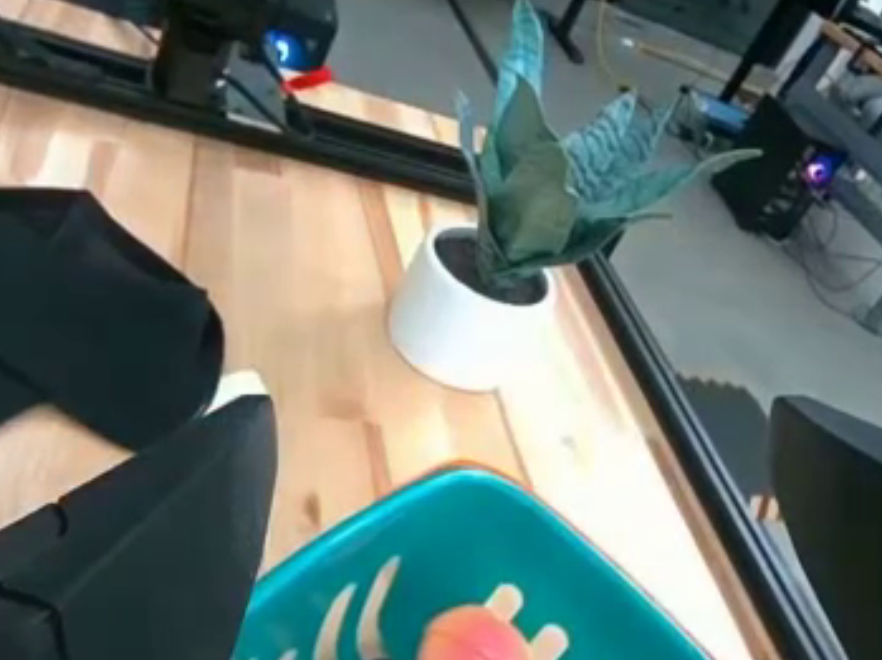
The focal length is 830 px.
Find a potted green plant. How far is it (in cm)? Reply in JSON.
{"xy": [476, 269], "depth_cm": 55.5}
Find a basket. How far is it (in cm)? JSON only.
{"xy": [458, 542], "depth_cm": 36.3}
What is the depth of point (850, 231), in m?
3.79
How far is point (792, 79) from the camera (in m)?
3.88
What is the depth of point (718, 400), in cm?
230.2
